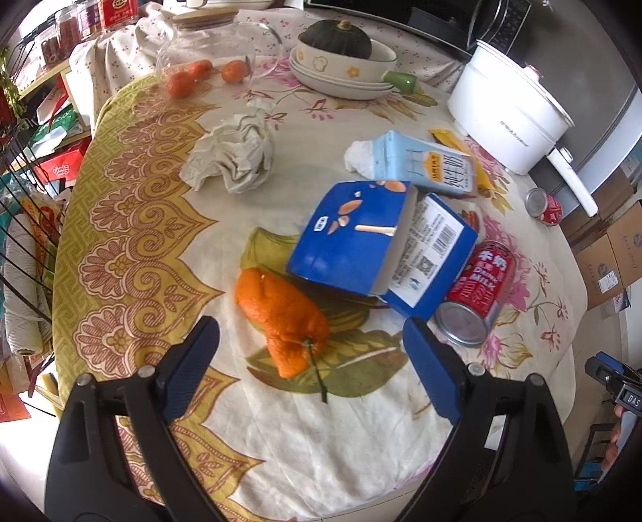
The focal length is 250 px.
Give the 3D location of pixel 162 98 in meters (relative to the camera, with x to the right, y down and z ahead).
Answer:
(-0.209, -0.218, 0.252)

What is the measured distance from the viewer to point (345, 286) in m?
0.14

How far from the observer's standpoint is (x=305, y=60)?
25.9cm

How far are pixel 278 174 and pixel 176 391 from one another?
19.5 centimetres

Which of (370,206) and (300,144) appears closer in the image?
(370,206)

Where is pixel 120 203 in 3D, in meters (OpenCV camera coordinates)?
(-0.176, -0.046, 0.175)

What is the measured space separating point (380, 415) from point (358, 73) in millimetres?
363

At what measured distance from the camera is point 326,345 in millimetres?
160

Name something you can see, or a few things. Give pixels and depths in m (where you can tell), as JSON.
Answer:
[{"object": "orange peel", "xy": [281, 317], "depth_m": 0.137}, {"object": "light-blue milk carton", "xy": [425, 165], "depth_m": 0.192}, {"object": "red milk can", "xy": [478, 289], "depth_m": 0.147}, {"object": "glass jar", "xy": [209, 48]}, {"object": "torn blue carton", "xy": [361, 249], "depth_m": 0.150}, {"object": "crumpled paper wad", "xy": [233, 157], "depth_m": 0.177}]

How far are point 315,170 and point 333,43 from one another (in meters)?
0.19

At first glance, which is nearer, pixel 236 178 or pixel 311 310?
pixel 311 310

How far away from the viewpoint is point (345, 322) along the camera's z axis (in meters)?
0.17

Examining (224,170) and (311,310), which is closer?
(311,310)

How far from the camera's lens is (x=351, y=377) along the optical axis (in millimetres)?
152

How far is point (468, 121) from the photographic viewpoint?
313 mm

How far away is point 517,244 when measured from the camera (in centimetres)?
24.2

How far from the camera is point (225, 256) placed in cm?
17.5

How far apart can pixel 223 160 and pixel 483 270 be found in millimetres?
223
